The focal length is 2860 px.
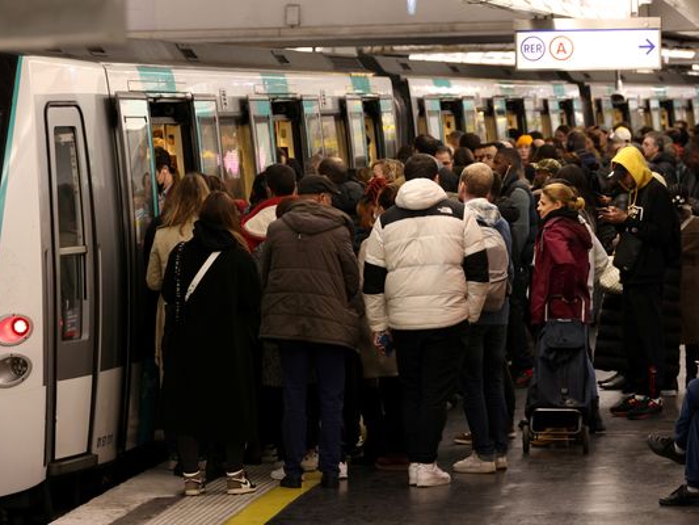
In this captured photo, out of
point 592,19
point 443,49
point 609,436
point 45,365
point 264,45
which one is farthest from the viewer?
point 443,49

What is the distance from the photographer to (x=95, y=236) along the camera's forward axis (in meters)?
15.1

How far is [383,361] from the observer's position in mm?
15745

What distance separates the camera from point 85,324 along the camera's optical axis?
1497cm

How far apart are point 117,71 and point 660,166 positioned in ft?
40.0

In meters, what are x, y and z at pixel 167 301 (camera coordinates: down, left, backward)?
(0.20, 0.95, -14.86)

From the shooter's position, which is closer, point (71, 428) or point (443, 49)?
point (71, 428)

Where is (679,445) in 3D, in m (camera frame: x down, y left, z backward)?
(0.93, -1.67, -14.49)

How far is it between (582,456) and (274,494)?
8.41ft

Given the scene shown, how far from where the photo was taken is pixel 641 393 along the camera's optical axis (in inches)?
765

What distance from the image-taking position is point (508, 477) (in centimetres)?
1578

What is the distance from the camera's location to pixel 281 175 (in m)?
16.3

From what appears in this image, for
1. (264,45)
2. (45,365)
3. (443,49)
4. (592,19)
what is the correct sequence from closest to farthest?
(45,365) < (592,19) < (264,45) < (443,49)

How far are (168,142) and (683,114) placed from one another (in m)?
43.9

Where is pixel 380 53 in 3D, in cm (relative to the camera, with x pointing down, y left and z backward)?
(-444, -67, -6082)

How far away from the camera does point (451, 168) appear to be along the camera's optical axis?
73.9ft

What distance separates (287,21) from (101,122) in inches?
826

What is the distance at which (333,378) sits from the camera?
49.0ft

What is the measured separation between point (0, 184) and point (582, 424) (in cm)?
438

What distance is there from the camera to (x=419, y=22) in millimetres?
36886

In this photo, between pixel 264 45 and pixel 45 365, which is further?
pixel 264 45

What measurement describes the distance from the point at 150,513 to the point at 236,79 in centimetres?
800
